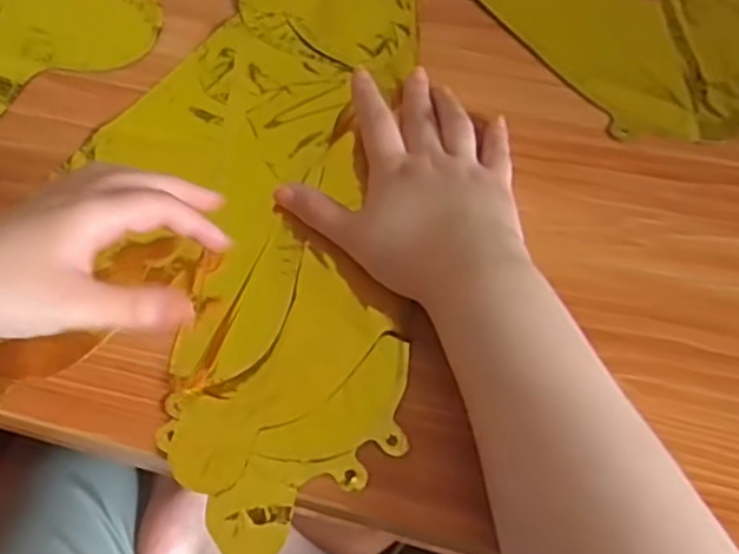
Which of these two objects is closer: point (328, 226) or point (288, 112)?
point (328, 226)

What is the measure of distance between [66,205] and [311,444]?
169 mm

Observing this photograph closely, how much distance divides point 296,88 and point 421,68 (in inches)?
3.28

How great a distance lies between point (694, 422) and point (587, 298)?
0.265 ft

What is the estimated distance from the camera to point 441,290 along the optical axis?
14.78 inches

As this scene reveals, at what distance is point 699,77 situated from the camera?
1.679ft

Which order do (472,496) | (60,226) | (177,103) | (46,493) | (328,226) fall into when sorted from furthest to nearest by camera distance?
(46,493)
(177,103)
(328,226)
(472,496)
(60,226)

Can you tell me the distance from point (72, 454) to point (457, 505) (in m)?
0.341

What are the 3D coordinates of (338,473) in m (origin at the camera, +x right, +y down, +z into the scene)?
(-0.017, 0.097, 0.361)

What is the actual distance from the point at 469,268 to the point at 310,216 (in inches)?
3.88

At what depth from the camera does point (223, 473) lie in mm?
352

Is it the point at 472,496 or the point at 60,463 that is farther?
the point at 60,463

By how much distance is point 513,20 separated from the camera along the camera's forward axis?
0.533 m

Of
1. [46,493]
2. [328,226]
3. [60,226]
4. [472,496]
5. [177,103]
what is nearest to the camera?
[60,226]

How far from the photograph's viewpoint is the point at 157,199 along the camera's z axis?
0.343 metres

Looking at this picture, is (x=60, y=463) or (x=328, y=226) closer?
(x=328, y=226)

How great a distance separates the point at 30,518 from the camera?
512 mm

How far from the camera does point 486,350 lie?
359 millimetres

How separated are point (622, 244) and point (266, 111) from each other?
0.228 metres

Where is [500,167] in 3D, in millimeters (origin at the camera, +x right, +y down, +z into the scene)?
(72, -64, 444)

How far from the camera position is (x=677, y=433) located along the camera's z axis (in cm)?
40.0

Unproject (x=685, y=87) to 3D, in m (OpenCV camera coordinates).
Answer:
(0.195, -0.122, 0.508)

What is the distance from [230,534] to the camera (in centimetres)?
34.0
